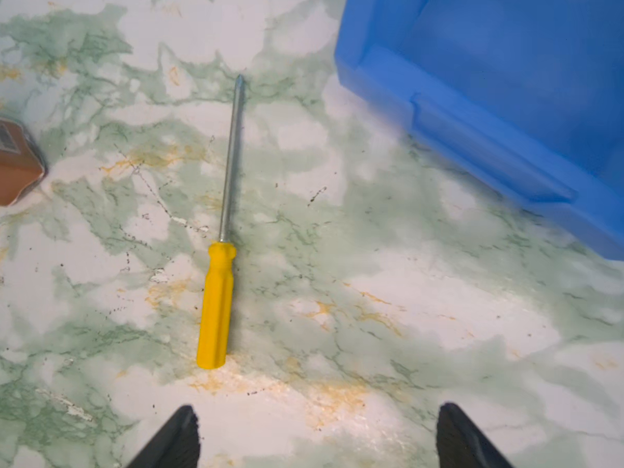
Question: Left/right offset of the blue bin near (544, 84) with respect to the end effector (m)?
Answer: 0.130 meters to the right

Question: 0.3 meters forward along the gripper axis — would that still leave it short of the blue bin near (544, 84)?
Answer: Nope

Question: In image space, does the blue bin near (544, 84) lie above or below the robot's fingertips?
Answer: Above

